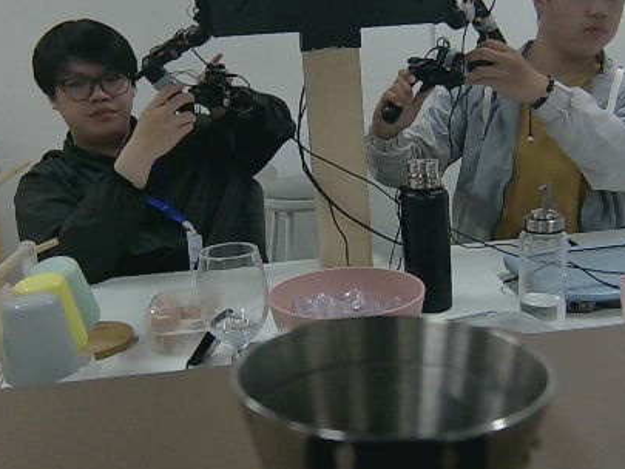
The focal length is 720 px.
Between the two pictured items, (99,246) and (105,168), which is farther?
(105,168)

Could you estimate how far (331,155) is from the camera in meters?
1.251

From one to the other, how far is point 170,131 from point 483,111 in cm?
73.0

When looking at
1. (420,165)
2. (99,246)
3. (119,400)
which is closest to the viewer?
(119,400)

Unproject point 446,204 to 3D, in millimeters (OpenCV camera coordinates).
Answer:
(195, -44, 1036)

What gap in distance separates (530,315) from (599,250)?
0.341 metres

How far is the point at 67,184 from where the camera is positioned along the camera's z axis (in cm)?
144.5

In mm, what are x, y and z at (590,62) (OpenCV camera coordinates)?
(590, -366, 1511)

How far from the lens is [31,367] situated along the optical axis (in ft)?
2.414

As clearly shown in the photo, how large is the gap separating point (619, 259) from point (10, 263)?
35.53 inches

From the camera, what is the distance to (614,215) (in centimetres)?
145.9

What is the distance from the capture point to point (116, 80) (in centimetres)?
136.9

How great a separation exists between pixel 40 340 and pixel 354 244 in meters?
0.655

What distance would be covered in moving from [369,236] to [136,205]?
424mm

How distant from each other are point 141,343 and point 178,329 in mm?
77

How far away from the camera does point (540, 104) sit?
131.4cm

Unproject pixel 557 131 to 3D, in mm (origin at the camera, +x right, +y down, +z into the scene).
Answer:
(457, -191, 1328)

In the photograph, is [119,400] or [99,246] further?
[99,246]

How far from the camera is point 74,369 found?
0.766 meters

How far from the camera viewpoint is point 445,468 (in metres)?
0.181

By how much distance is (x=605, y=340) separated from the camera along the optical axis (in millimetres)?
682

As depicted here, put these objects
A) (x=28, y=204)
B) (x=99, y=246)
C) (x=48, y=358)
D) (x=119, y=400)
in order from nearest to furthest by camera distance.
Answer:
1. (x=119, y=400)
2. (x=48, y=358)
3. (x=99, y=246)
4. (x=28, y=204)

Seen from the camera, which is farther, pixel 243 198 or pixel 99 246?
pixel 243 198
